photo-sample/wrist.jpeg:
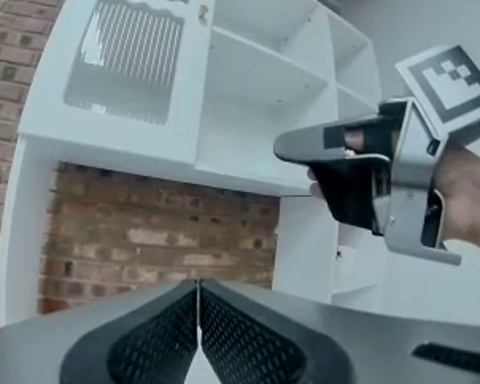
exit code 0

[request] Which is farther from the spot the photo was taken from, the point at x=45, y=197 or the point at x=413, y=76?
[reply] The point at x=45, y=197, by depth.
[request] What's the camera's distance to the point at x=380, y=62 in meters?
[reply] It's roughly 1.163 m from the lens.
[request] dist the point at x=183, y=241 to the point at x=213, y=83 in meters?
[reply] About 0.507 m, straight-line.
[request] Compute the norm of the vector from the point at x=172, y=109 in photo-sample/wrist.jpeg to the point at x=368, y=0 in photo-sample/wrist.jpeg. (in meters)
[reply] About 1.623 m.
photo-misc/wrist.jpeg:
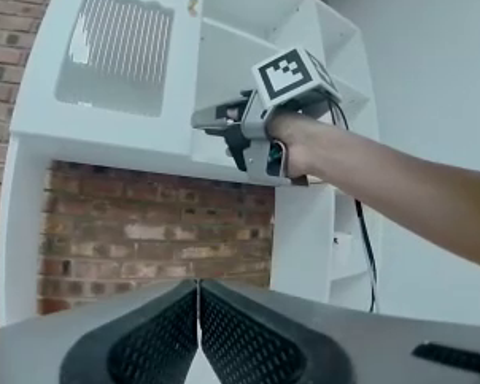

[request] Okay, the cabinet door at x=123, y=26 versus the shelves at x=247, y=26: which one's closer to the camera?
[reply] Looks like the cabinet door.
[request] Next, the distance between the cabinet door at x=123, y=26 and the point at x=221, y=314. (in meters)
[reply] Roughly 0.480 m in a straight line.
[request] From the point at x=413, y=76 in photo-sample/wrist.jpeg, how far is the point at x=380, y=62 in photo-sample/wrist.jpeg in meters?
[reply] Best guess: 1.365 m.
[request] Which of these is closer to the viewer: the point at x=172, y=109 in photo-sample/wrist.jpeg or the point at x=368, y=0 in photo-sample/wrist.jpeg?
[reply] Pretty sure it's the point at x=172, y=109 in photo-sample/wrist.jpeg.
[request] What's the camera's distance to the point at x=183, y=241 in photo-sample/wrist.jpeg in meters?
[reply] 0.733 m.
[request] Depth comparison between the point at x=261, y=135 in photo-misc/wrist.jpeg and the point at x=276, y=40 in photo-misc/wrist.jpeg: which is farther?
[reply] The more distant is the point at x=276, y=40 in photo-misc/wrist.jpeg.
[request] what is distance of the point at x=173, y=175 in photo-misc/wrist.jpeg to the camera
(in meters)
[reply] Around 0.719 m.
